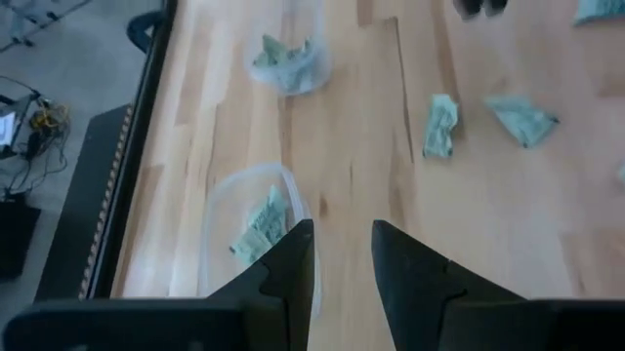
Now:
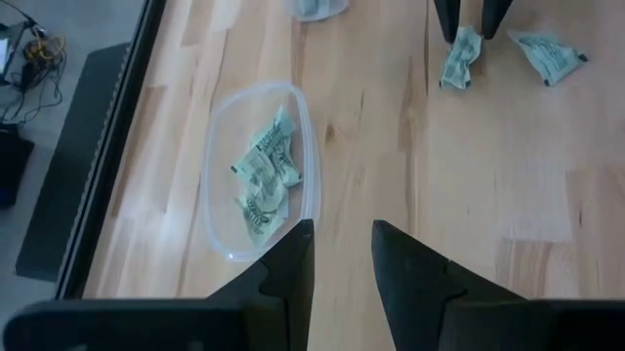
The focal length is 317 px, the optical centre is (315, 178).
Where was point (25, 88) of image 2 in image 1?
[32, 156]
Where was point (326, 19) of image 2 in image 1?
[309, 92]
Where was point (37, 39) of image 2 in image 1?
[42, 109]
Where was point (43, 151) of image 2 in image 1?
[49, 216]
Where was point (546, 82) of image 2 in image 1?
[524, 145]
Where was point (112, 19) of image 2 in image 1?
[112, 83]
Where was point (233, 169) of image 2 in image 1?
[232, 249]
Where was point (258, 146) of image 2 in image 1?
[254, 225]
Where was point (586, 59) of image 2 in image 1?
[558, 121]
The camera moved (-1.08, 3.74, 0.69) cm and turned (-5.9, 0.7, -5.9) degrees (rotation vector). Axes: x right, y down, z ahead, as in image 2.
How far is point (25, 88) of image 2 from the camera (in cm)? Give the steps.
Match in image 1: (32, 156)
Lens distortion: small
Without the rotation = (32, 156) rotated by (5.9, -0.7, 5.9) degrees = (25, 92)
Disparity in y = 92 - 88 = 4 px, too small to triangulate
Depth ~ 233.1 cm
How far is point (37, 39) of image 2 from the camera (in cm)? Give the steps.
Match in image 1: (42, 109)
Lens distortion: small
Without the rotation = (42, 109) rotated by (5.9, -0.7, 5.9) degrees = (37, 43)
Disparity in y = 43 - 39 = 4 px, too small to triangulate
Depth ~ 234.4 cm
